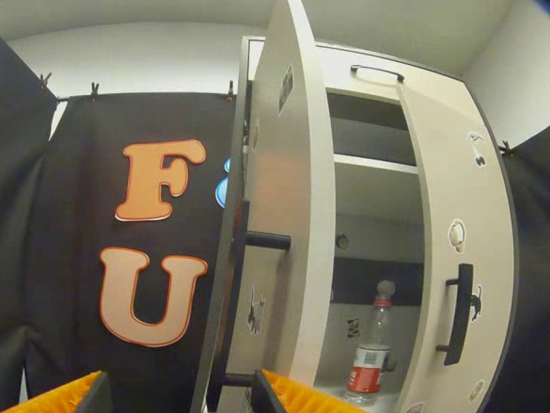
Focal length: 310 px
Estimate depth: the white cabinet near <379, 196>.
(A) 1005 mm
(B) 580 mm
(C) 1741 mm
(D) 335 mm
B
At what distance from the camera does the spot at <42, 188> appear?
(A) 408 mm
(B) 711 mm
B
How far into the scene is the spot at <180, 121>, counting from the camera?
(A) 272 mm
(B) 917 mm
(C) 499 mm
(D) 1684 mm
B
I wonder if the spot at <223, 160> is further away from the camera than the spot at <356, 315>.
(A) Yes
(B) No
A
